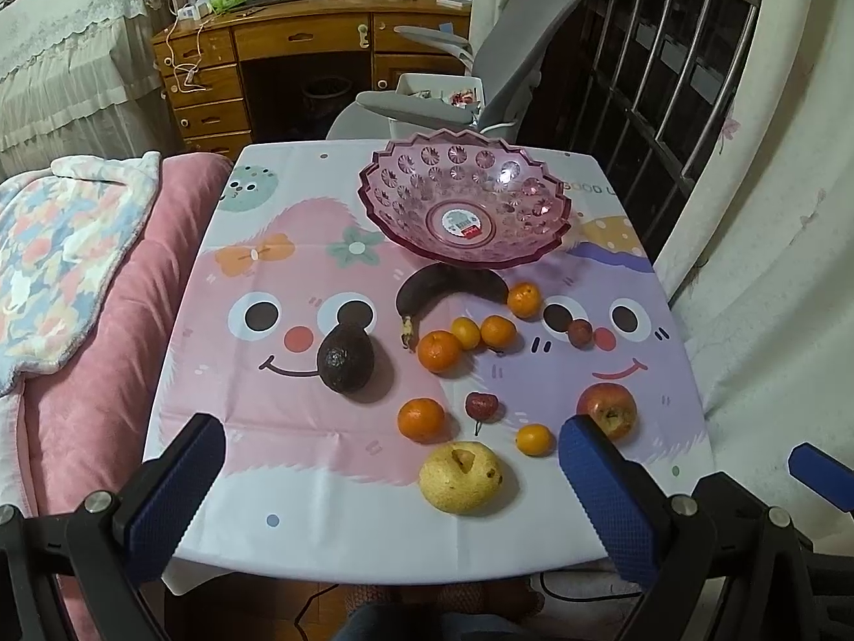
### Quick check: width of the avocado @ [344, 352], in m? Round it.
Around 0.05 metres

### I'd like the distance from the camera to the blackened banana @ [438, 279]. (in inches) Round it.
Around 18 inches

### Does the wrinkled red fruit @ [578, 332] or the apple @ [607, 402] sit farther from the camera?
The wrinkled red fruit

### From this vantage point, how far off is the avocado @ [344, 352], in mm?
Around 376 millimetres

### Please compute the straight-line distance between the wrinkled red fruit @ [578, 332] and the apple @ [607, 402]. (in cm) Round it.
Around 10 centimetres

